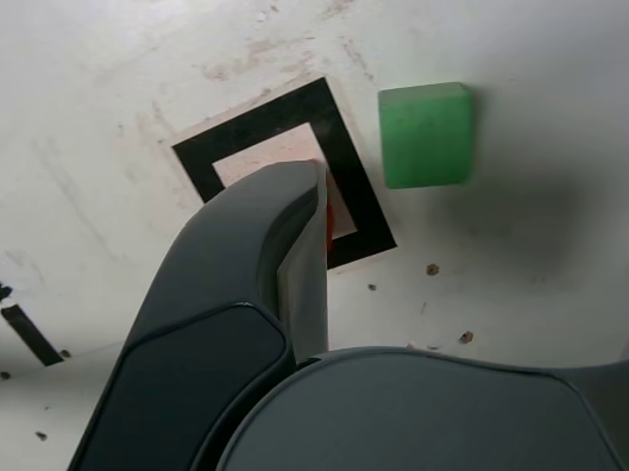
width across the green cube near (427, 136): 0.04 m
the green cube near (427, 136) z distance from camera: 0.21 m
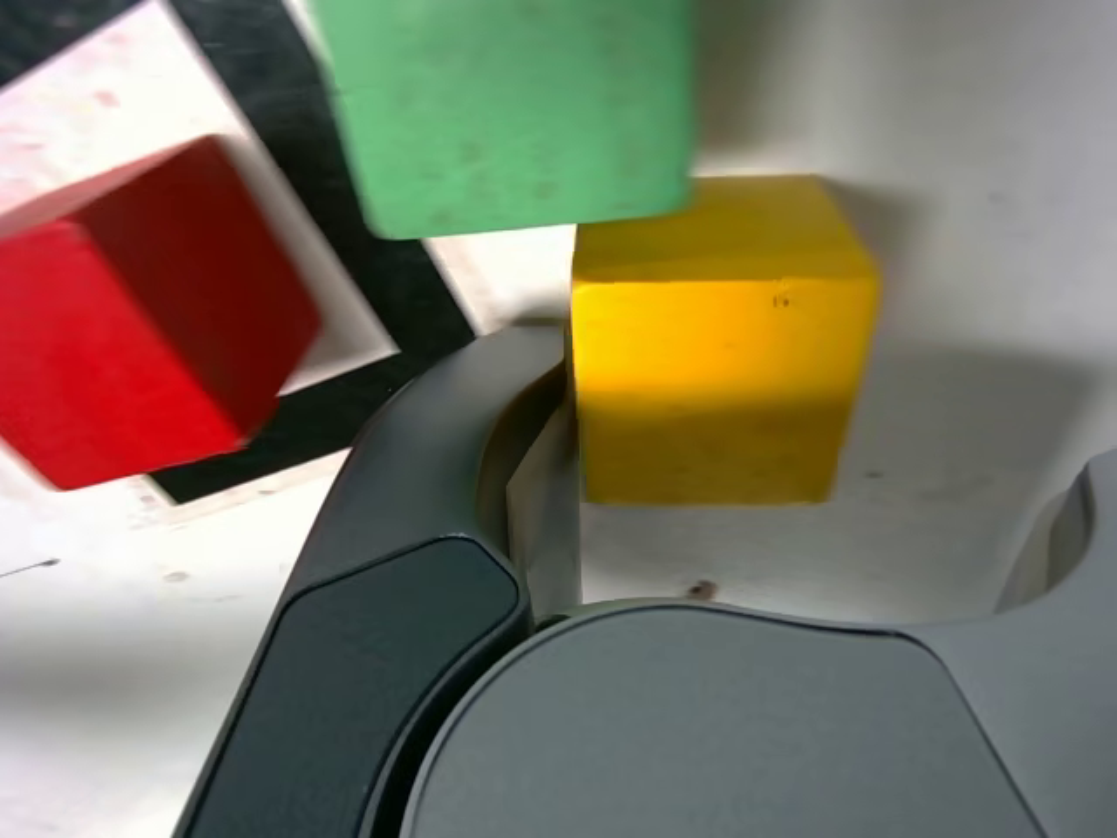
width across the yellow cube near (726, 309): 0.04 m
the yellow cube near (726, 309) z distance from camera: 0.09 m
